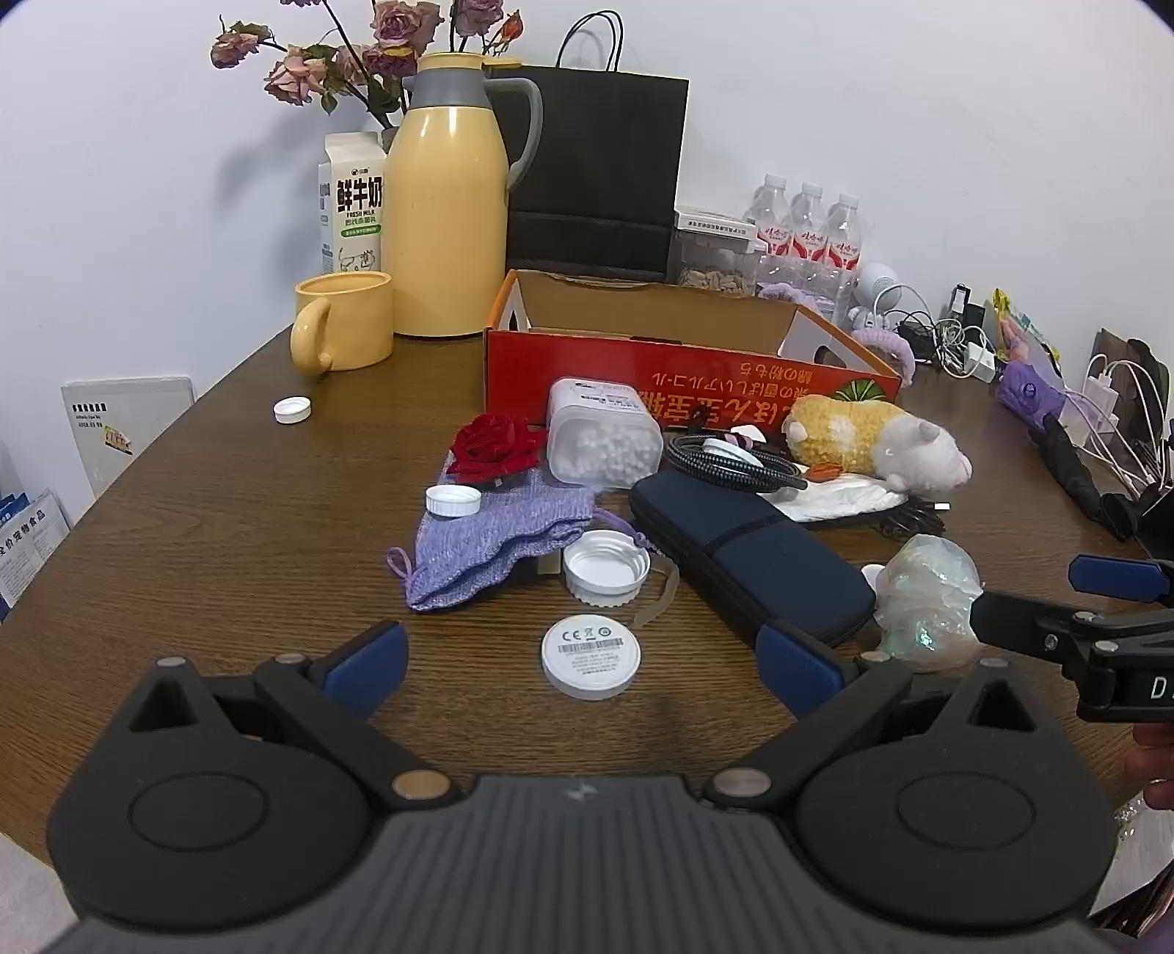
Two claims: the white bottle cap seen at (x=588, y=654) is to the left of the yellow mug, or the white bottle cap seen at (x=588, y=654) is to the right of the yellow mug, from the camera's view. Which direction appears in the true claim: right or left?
right

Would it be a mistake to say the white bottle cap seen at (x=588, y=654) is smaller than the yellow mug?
no

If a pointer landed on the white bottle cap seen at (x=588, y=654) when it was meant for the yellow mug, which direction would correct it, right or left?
left

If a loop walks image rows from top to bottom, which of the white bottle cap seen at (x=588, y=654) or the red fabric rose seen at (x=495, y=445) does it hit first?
the red fabric rose

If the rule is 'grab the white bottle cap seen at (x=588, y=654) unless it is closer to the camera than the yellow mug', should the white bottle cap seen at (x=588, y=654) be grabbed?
no

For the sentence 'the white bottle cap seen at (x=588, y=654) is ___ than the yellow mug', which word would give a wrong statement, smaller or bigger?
bigger

